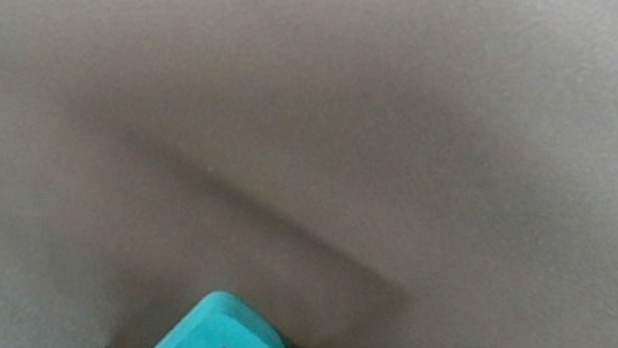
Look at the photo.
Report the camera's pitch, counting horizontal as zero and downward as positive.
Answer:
69°
